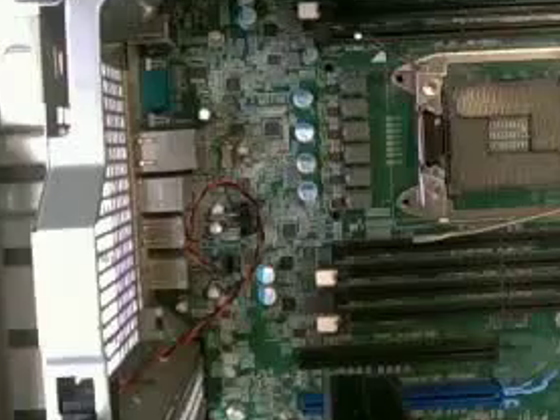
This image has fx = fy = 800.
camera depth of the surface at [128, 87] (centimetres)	32.8
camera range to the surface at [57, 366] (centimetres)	21.5
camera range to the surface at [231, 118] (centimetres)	35.9
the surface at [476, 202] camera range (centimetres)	35.7
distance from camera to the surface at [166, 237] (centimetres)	34.8
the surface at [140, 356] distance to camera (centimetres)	32.8
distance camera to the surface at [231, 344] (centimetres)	36.8
